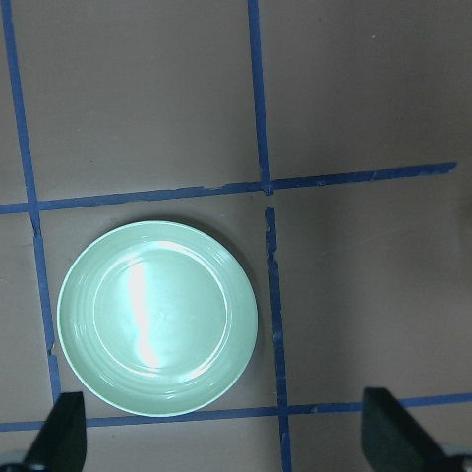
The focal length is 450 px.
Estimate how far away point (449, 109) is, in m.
0.45
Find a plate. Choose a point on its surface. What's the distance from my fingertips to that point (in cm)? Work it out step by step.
Where the fingertips would meet: at (219, 400), depth ≈ 16.0 cm
Plate: at (156, 321), depth ≈ 48.3 cm
Ahead = object depth - fingertip depth = 48.3 - 16.0 = 32.3 cm
Right of the fingertips ≈ -4.3 cm
Down from the fingertips ≈ 3.3 cm
Distance = sqrt(ahead^2 + right^2 + down^2) = sqrt(32.3^2 + (-4.3)^2 + 3.3^2) = 32.8 cm
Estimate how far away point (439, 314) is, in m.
0.47
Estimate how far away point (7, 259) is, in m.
0.48
